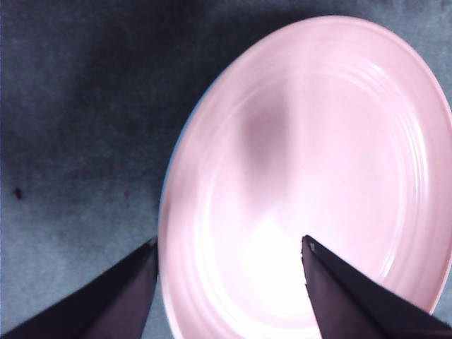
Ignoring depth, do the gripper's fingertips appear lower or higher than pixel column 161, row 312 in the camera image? higher
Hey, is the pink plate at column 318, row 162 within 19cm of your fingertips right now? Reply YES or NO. YES
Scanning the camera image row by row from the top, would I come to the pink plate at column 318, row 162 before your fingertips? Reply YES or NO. YES
